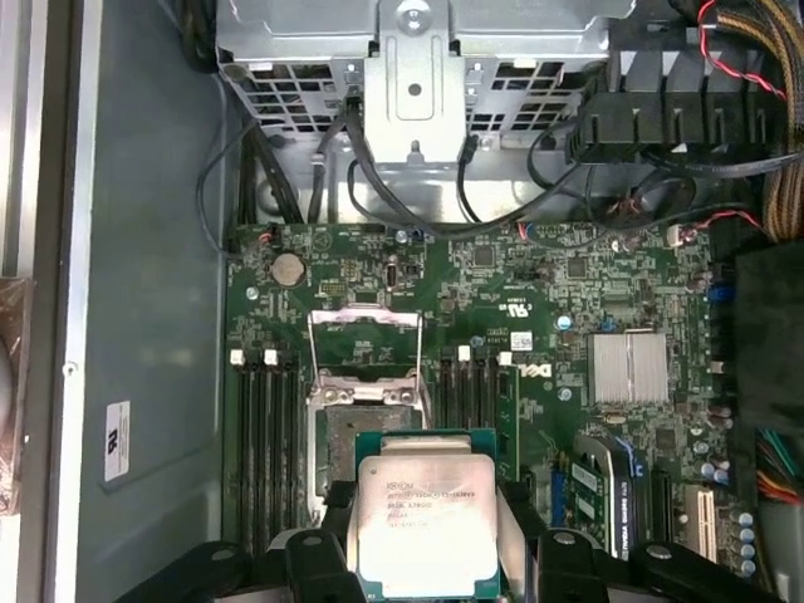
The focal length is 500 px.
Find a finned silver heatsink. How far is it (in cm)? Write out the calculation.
Location: (630, 361)
Edge pixels: (591, 368), (667, 368)
Span in the image = 667 - 591 = 76 px
True span ~ 4.6 cm
Distance from the camera = focal length * true span / span in the image = 500 * 4.6 / 76 = 30.3 cm
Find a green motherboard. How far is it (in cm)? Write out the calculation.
Location: (511, 308)
Edge pixels: (225, 387), (711, 382)
Span in the image = sqrt((711 - 225)**2 + (387 - 382)**2) = 486 px
True span ~ 30.1 cm
Distance from the camera = focal length * true span / span in the image = 500 * 30.1 / 486 = 31.0 cm
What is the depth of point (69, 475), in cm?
16.1
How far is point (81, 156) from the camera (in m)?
0.168
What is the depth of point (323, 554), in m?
0.104
